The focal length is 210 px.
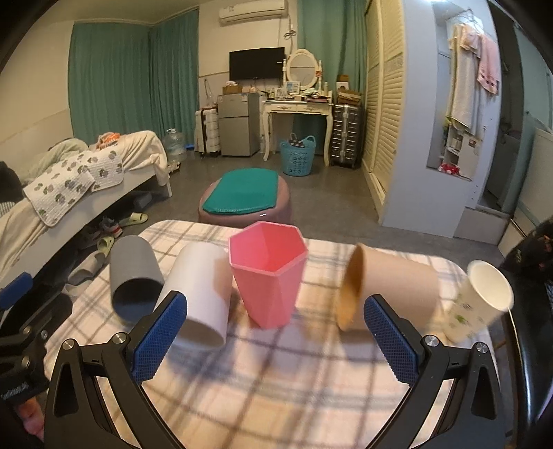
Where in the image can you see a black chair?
(531, 249)

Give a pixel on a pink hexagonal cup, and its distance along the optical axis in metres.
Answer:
(268, 276), 0.148 metres

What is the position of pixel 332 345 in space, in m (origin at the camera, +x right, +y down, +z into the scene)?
(0.056, 0.114, 0.189)

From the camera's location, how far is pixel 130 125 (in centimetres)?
237.5

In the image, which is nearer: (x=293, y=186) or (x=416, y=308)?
(x=416, y=308)

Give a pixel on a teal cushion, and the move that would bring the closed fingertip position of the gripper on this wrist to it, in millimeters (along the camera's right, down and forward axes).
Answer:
(245, 196), offset (-84, -132, 427)

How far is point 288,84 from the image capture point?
208.2 centimetres

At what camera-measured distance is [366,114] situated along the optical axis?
1.98 metres

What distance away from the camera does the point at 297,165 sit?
1886 millimetres

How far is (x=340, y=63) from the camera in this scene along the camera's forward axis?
1840mm

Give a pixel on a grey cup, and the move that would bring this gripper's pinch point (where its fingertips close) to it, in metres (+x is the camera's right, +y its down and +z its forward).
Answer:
(133, 276), offset (-0.142, 0.007, 0.045)

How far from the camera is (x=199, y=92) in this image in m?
2.48

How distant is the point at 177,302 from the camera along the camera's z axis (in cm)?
9.5

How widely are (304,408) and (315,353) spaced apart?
59 mm

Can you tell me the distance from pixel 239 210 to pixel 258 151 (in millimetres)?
2436

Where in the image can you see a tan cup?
[387,287]

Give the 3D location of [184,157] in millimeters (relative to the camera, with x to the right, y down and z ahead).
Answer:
(-1245, -1013, 2567)

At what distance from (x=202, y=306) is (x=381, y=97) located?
1.94 m

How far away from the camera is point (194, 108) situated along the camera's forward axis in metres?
2.65

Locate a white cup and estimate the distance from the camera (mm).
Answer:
(204,293), 170 mm

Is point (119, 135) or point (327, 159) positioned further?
point (327, 159)

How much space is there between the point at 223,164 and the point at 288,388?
2430mm
